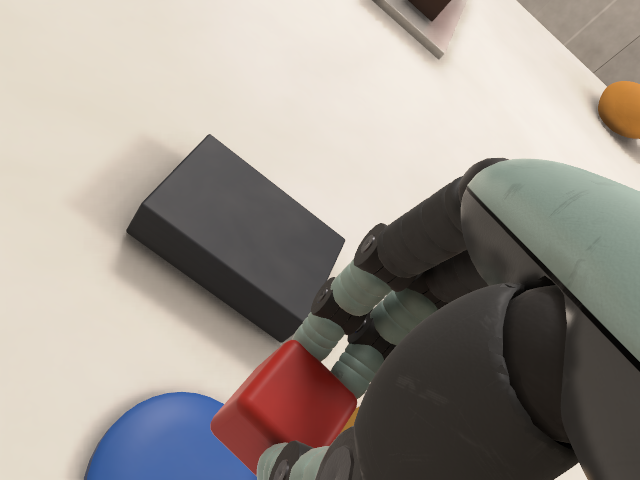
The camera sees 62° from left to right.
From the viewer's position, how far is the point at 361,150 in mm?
549

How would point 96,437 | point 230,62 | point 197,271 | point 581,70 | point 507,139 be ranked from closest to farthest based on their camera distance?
point 96,437, point 197,271, point 230,62, point 507,139, point 581,70

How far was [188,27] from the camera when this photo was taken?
1.629 ft

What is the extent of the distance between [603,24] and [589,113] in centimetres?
316.3

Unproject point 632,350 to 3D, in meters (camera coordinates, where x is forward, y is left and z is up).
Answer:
(0.058, -0.034, -0.012)

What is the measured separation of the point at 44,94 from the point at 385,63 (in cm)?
42.7

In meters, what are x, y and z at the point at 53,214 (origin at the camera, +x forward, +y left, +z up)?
(0.331, 0.165, 0.016)

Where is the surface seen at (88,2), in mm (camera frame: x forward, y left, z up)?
(442, 191, 196)

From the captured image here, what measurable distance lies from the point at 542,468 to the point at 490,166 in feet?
0.211

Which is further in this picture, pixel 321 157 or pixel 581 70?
pixel 581 70

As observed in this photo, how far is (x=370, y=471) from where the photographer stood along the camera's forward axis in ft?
0.289

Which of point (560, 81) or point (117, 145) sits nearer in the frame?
point (117, 145)

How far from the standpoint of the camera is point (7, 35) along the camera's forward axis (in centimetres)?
38.1

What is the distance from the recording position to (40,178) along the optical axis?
0.339 m

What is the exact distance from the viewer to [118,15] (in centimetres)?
45.3

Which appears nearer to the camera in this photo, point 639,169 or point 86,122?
point 86,122

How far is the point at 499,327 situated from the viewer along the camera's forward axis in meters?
0.075

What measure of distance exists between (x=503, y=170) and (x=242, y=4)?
0.527 metres

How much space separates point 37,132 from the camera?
35.4 cm

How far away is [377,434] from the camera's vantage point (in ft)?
0.283

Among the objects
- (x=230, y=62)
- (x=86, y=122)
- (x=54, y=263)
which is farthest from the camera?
(x=230, y=62)

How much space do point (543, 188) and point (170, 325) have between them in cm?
28.4

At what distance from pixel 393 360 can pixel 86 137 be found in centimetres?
34.7
